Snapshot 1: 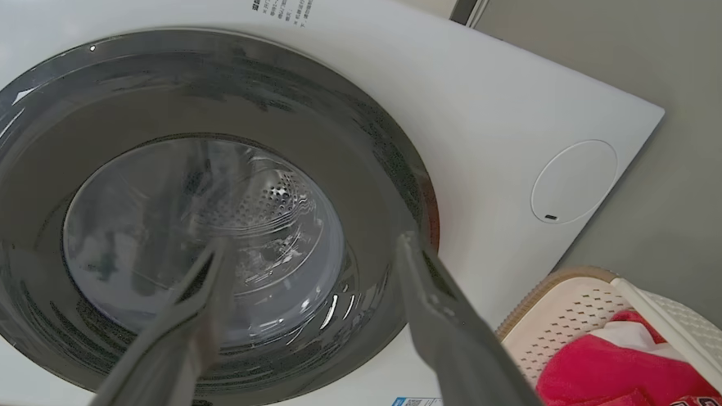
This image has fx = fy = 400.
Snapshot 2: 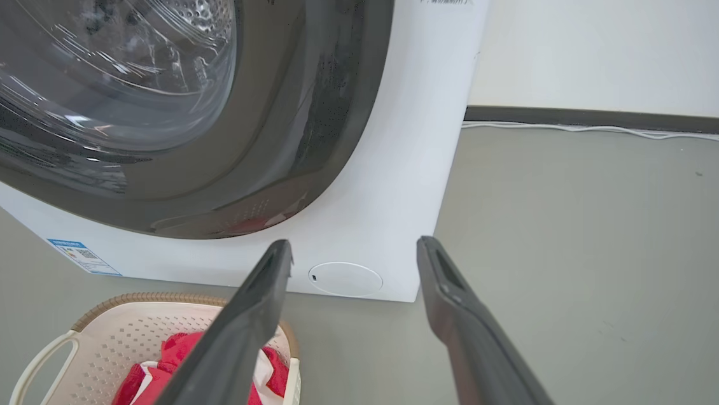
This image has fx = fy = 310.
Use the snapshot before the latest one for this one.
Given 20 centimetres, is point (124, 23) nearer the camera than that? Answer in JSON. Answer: {"value": false}
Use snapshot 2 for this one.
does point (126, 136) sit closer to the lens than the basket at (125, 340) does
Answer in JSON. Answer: {"value": true}
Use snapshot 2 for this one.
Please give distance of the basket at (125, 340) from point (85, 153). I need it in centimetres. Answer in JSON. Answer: {"value_cm": 26.7}
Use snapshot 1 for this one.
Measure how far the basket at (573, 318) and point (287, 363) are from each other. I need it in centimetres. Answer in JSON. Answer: {"value_cm": 33.6}
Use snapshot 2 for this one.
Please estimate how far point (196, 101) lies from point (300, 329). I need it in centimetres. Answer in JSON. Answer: {"value_cm": 38.2}
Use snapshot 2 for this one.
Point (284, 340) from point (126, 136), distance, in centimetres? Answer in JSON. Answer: {"value_cm": 28.4}
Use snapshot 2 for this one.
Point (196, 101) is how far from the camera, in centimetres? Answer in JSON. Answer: {"value_cm": 27.2}
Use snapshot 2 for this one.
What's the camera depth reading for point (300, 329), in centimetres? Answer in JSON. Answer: {"value_cm": 50.8}
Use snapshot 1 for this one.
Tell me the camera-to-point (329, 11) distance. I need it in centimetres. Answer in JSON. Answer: {"value_cm": 31.1}
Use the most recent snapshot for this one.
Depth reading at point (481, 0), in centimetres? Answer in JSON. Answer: {"value_cm": 16.7}
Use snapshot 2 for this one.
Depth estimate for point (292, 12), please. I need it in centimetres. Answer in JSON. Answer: {"value_cm": 14.7}
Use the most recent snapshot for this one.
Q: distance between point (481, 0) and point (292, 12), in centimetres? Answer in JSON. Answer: {"value_cm": 10.3}
